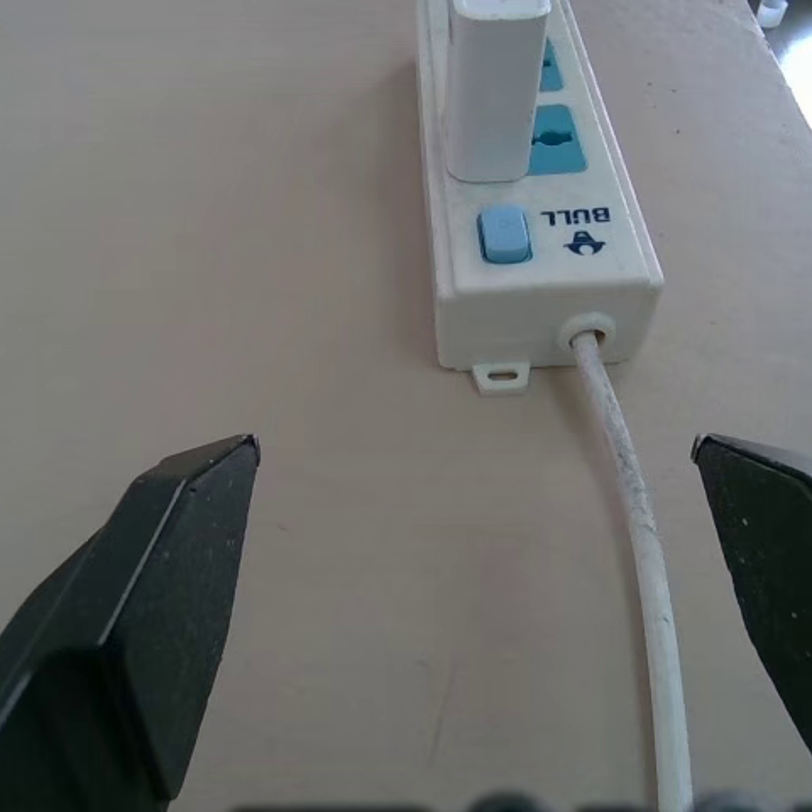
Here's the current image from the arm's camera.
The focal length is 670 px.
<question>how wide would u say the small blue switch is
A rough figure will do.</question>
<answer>Approximately 12 mm.</answer>
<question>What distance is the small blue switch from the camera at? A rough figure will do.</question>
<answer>Approximately 168 mm.</answer>
